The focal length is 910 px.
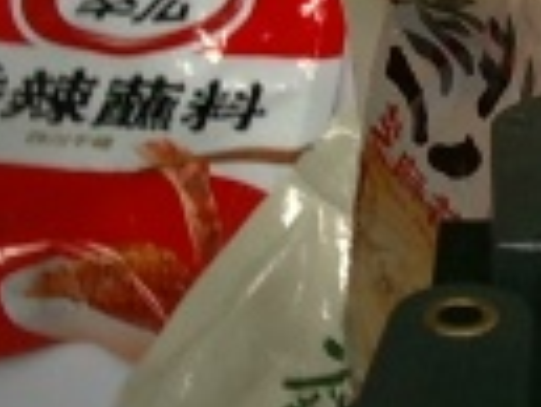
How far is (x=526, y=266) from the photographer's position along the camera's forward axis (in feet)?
0.23

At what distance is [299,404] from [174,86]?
0.412 ft

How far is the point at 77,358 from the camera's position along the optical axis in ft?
0.94

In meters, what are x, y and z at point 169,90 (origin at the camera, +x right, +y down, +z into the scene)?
(-0.032, -0.038, 0.322)

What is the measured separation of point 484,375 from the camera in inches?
2.40

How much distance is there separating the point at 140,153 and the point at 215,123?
0.03m

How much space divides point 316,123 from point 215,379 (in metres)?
0.10

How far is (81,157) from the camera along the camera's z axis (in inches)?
11.84

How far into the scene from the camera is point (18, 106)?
0.32m

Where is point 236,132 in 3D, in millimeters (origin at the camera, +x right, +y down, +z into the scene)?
(-9, -23, 302)

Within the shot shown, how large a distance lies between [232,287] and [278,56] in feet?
0.32

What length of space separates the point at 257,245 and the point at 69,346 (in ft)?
0.21

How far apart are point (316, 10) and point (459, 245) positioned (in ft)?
0.84

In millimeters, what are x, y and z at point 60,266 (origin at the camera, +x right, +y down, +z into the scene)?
(-54, 16, 273)

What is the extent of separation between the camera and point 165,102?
1.043 feet

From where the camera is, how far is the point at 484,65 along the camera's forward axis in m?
0.10

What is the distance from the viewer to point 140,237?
0.27 meters

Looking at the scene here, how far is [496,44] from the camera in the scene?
0.10 m
